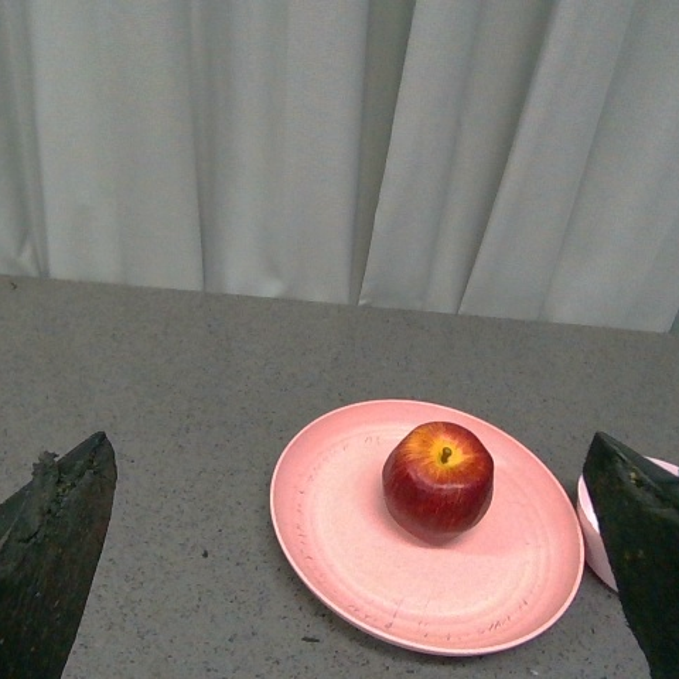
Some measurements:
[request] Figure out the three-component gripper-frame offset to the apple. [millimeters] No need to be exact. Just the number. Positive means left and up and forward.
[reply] (-92, -199, 215)
